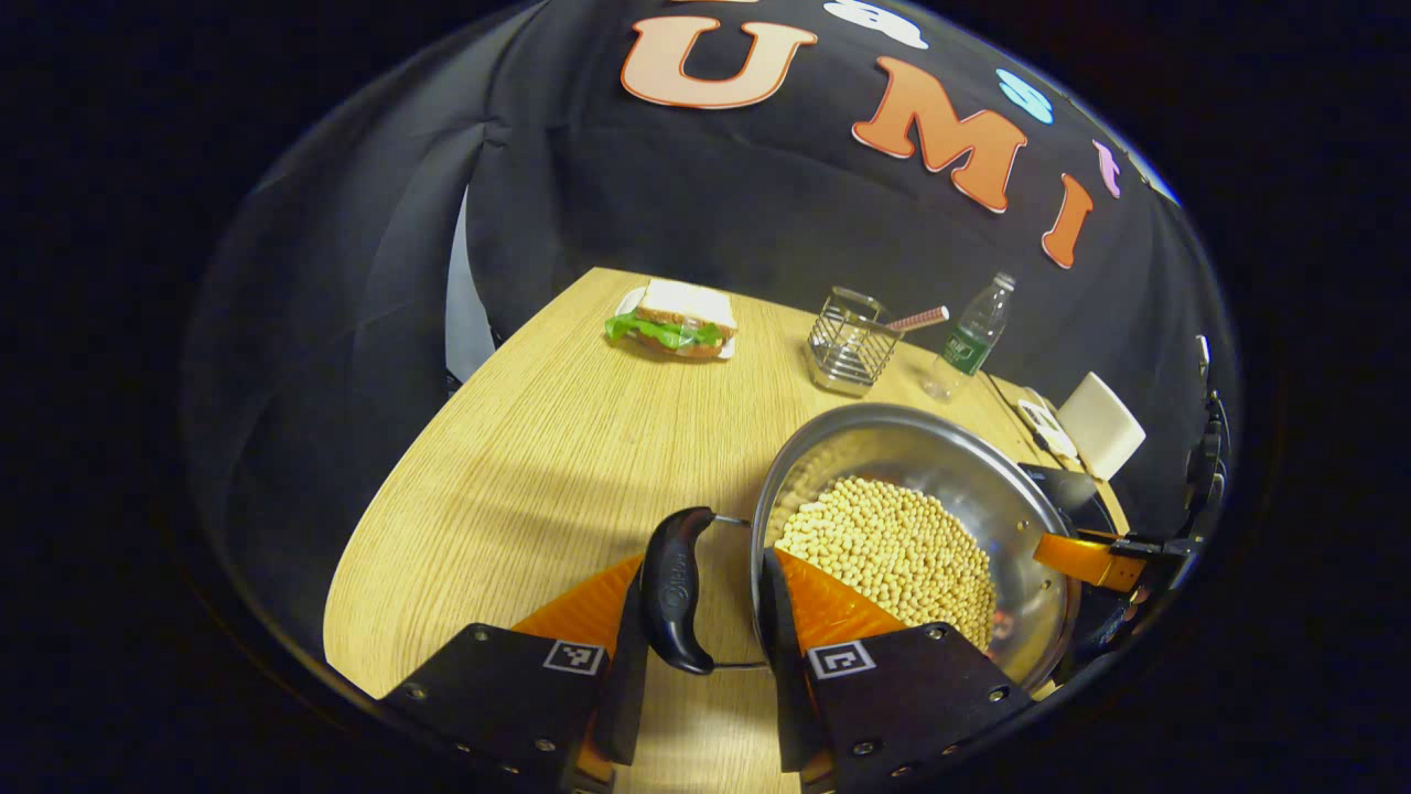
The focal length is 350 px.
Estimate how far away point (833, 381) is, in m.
0.38
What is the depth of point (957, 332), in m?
0.40
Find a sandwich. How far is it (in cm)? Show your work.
Position in the image: (678, 321)
Edges: (634, 308), (736, 331)
Size in pixels = √((736 − 634)² + (331 − 308)²) = 105 px
Actual size ≈ 10.8 cm
Depth = focal length × actual size ÷ size in pixels = 350 × 10.8 ÷ 105 = 36.0 cm
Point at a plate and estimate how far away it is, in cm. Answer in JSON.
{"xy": [728, 351], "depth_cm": 38.4}
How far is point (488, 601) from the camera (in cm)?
13.5
